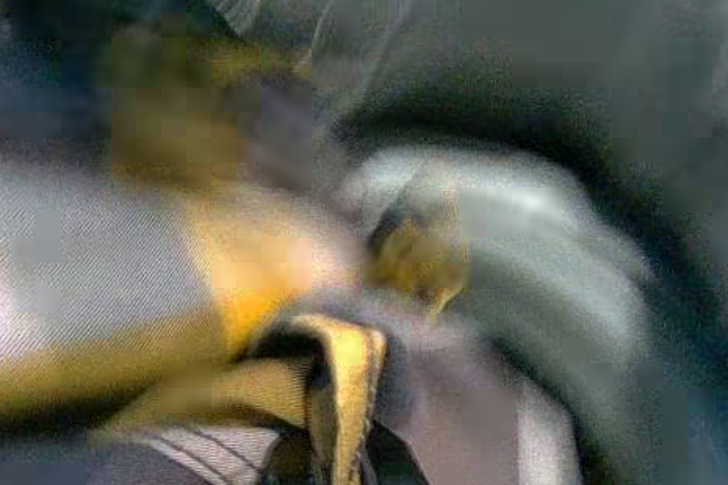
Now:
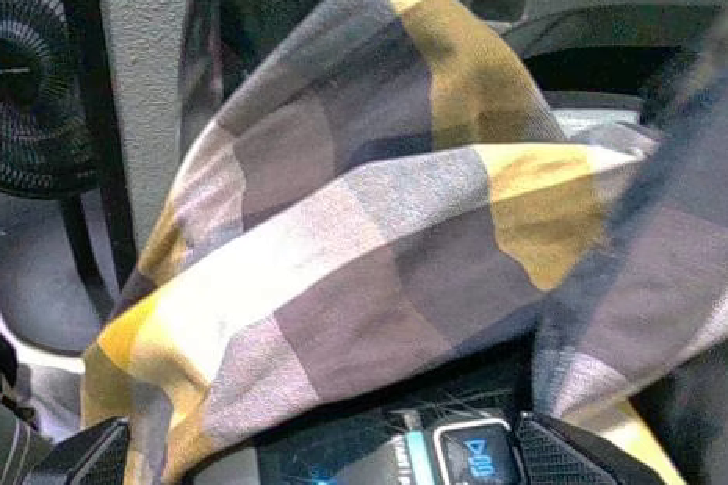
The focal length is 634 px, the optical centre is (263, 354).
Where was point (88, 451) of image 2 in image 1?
on the gripper
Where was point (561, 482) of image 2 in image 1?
on the gripper
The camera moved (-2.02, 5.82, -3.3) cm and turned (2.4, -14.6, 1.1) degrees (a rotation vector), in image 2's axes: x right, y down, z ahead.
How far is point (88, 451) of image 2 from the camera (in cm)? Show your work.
Same point in image 1: it moves with the camera, so can't triangulate
Estimated depth ≈ 9.7 cm
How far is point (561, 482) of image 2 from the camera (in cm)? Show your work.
Same point in image 1: it moves with the camera, so can't triangulate
Estimated depth ≈ 10.2 cm
